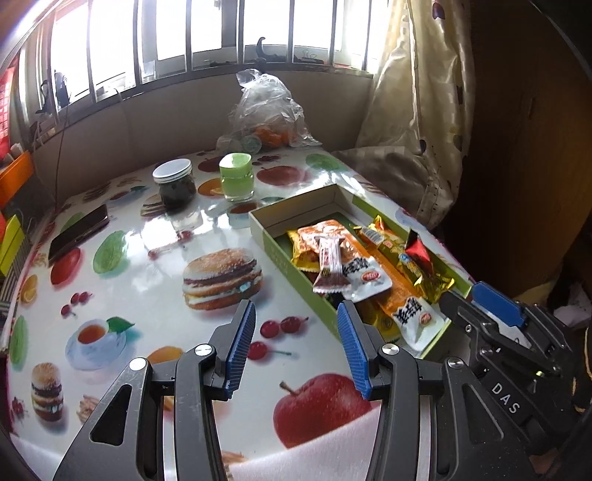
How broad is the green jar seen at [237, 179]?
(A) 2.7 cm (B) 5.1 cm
(B)
